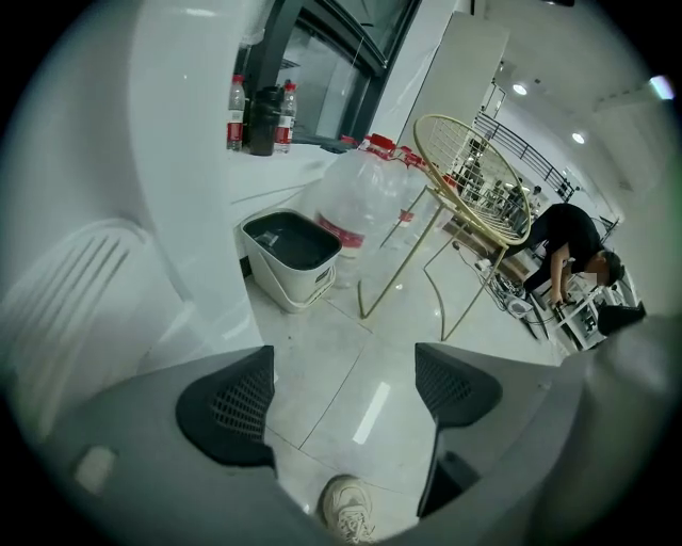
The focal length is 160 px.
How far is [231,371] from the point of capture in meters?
0.051

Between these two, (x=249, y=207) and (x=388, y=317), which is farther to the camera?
(x=388, y=317)

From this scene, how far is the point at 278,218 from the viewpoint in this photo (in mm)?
487

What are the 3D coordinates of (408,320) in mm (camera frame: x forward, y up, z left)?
(613, -214, -270)

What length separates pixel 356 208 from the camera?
1.376ft

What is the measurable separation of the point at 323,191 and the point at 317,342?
1.496 ft

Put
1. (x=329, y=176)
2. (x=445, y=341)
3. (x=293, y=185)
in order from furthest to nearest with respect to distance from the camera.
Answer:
(x=445, y=341) > (x=293, y=185) > (x=329, y=176)

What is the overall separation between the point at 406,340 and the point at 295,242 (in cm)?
52.3

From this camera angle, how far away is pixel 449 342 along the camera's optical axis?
58.2cm

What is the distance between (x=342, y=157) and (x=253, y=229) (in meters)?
0.333

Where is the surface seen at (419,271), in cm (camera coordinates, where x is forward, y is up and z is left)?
(88.1, -1.8, -44.5)

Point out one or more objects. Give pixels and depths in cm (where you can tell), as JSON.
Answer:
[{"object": "person", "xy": [571, 251]}, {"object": "dark lid", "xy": [287, 251], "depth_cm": 46.9}, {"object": "gold wire chair", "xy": [469, 172]}]

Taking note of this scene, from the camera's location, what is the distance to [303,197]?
1.820 ft

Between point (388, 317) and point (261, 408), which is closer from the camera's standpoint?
point (261, 408)

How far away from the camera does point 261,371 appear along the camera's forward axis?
0.069 meters

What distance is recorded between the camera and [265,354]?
74mm

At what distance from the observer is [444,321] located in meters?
0.660

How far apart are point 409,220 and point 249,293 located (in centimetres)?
83.0
